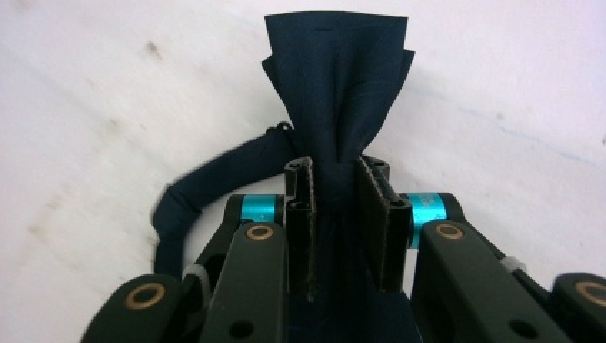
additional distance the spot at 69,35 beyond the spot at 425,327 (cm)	13.0
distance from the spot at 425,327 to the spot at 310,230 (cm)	3.3
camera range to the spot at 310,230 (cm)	7.6
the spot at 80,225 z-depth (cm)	15.7
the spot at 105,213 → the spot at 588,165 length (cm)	21.6
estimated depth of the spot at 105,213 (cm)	15.6
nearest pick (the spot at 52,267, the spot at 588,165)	spot at 588,165
